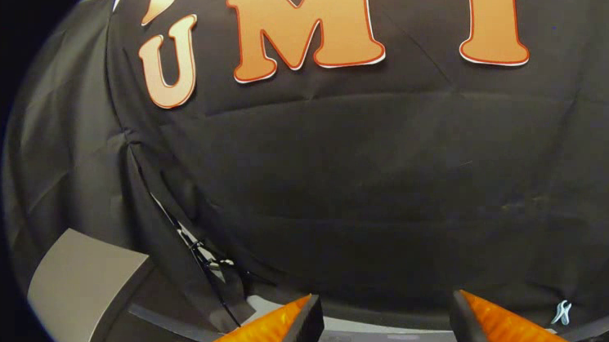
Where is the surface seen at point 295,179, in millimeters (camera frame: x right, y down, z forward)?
(-26, 28, 758)

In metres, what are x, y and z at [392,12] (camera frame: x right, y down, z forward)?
(0.155, -0.408, 0.471)

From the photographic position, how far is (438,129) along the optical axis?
54.4cm

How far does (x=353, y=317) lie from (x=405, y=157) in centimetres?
90.0

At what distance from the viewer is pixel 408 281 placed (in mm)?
786

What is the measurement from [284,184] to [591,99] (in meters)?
0.877

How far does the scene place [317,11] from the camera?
1.720ft

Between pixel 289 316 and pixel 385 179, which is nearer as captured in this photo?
pixel 289 316

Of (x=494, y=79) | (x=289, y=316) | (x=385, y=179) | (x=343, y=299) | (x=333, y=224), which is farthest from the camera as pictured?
(x=343, y=299)

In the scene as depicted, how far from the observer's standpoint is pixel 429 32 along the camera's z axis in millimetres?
461

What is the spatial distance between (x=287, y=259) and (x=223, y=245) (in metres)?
0.405

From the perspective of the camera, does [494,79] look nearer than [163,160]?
Yes

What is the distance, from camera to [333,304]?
3.397 feet

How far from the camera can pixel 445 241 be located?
0.659m

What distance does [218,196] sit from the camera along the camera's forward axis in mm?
957

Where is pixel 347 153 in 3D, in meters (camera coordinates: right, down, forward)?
(0.105, -0.049, 0.658)

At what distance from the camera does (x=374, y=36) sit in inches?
20.11

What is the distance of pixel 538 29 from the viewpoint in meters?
0.344

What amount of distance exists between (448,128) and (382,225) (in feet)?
1.180

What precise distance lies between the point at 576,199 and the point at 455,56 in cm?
54.9

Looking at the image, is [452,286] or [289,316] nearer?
[289,316]

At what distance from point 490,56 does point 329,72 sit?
0.363 m

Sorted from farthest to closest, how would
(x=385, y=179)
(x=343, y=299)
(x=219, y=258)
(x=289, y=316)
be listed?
1. (x=219, y=258)
2. (x=343, y=299)
3. (x=385, y=179)
4. (x=289, y=316)
